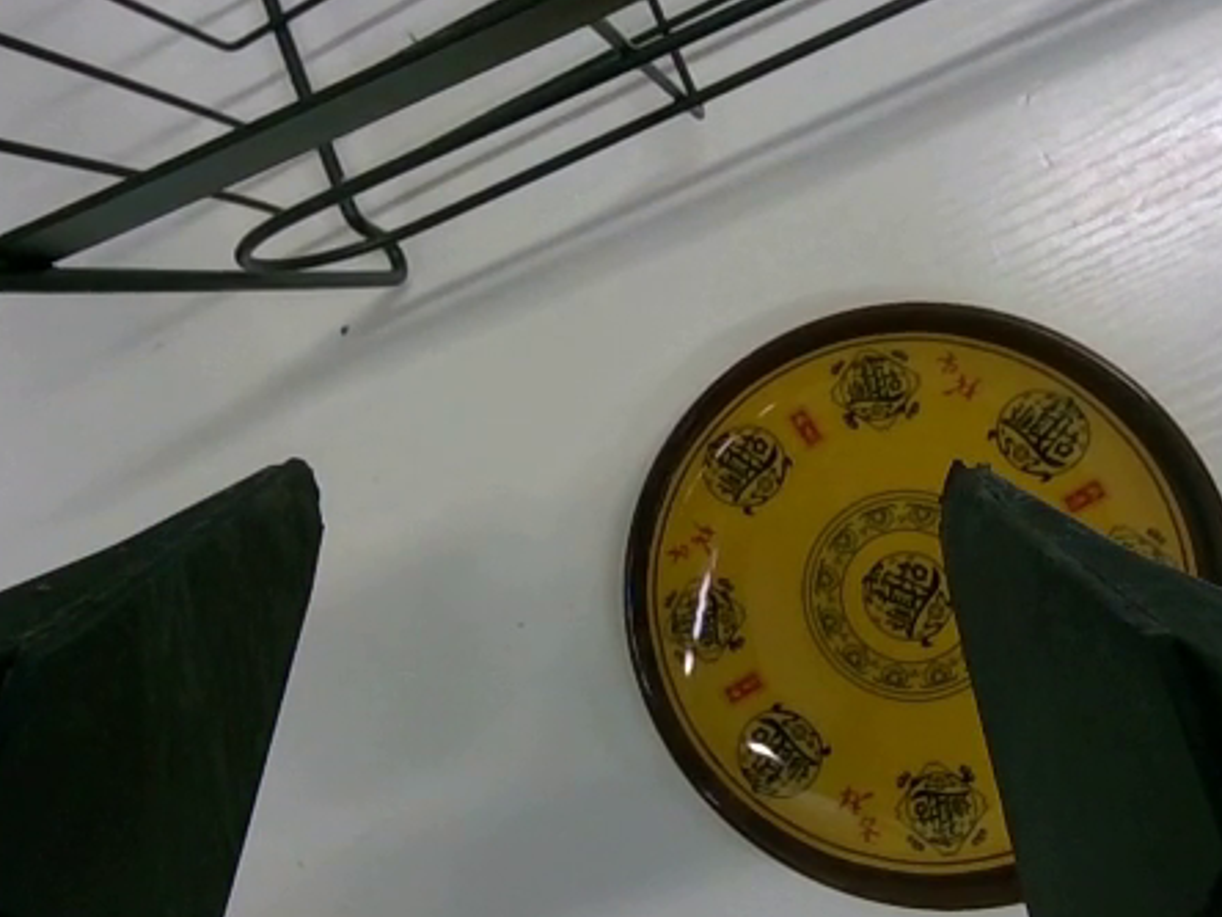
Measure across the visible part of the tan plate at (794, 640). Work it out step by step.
Actual span ≈ 15.0 cm
Opposite edges: (728, 820), (1077, 348)
Span in pixels = √((1077 − 728)² + (820 − 348)²) = 587 px
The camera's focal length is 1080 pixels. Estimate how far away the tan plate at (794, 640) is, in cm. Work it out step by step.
Depth = focal length × actual span ÷ span in pixels = 1080 × 15.0 ÷ 587 = 27.6 cm
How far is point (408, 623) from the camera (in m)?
0.32
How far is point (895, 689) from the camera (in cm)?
28.3
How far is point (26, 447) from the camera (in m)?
0.35
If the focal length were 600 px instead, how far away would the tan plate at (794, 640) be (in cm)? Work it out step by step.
Depth = focal length × actual span ÷ span in pixels = 600 × 15.0 ÷ 587 = 15.3 cm
